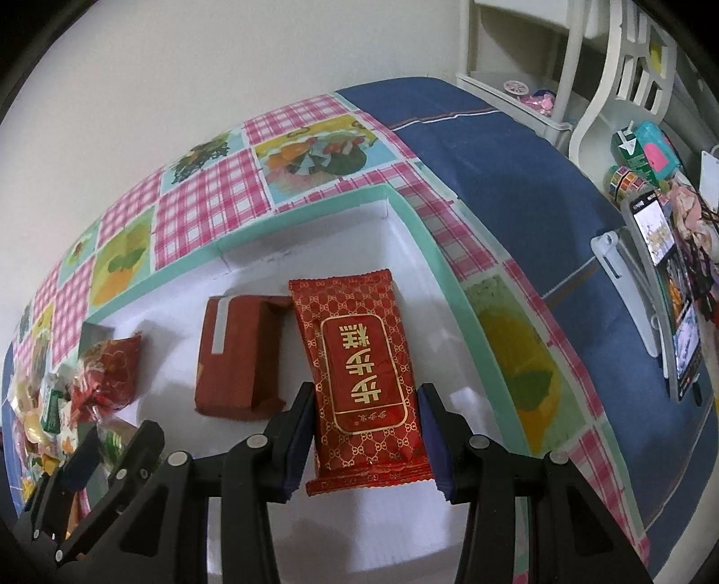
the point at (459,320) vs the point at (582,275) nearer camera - The point at (459,320)
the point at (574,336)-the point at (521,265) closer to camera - The point at (574,336)
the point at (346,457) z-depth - 0.11 meters
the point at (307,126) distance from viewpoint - 0.25 meters
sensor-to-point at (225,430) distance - 0.14 meters
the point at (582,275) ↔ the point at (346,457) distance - 0.20 meters
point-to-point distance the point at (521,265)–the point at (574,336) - 0.06 meters
